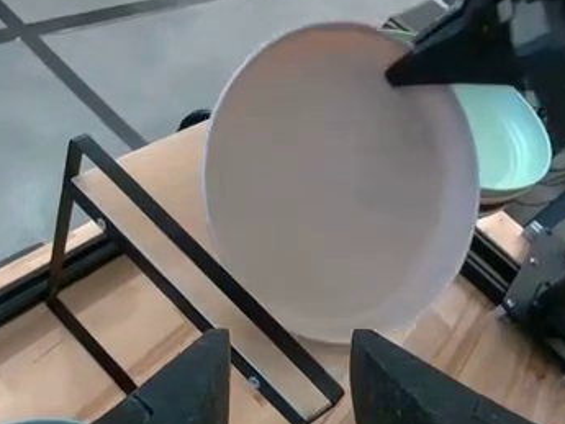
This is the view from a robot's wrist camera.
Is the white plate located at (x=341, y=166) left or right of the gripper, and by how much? 4.7 cm right.
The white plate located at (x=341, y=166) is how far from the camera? 33.2 cm.
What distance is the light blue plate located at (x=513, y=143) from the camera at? 44.9 cm.
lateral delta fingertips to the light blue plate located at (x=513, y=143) 21.4 cm right.
